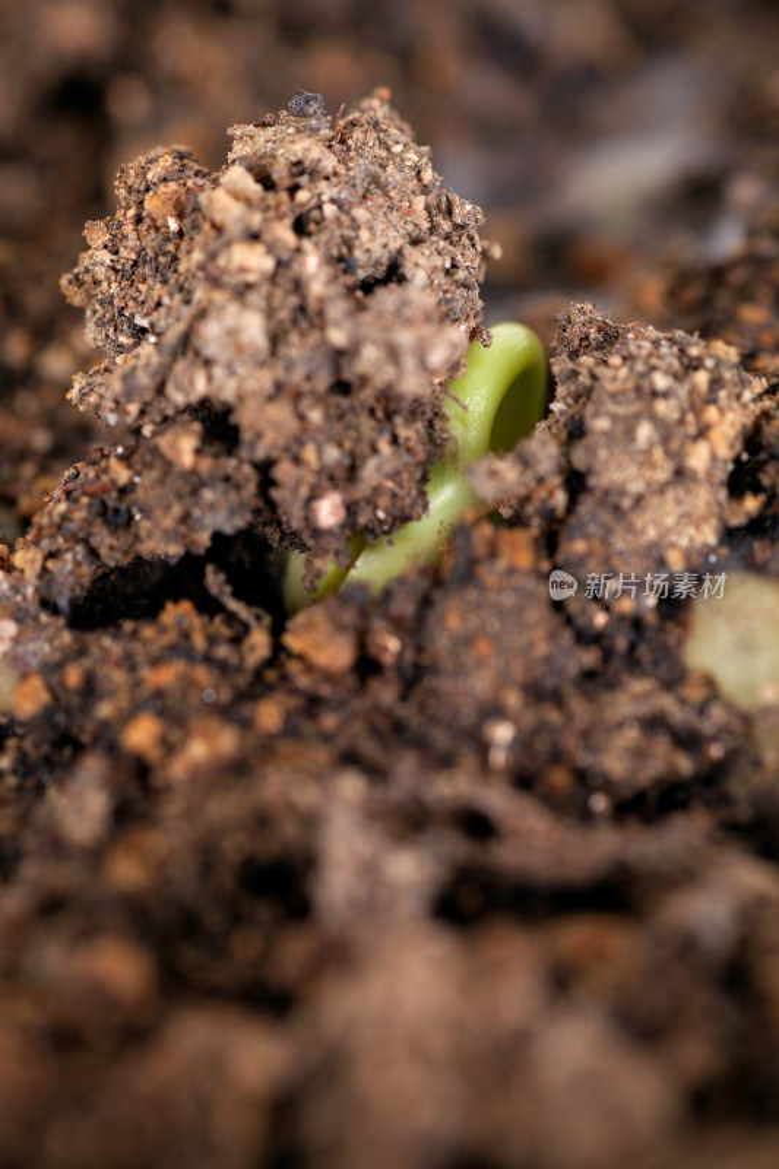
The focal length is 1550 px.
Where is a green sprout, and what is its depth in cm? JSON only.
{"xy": [474, 434], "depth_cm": 6.8}
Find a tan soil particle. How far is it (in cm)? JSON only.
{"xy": [291, 311], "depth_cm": 6.0}
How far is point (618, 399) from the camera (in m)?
0.06
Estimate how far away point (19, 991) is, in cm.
5.2
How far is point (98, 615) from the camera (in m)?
0.07
